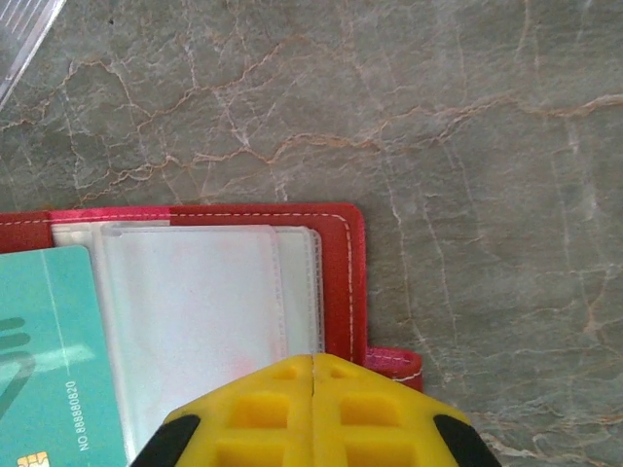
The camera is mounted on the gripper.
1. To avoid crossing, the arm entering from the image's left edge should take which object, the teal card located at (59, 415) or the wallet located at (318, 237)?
The teal card
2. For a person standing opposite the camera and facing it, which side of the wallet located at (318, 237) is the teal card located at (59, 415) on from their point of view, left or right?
Right
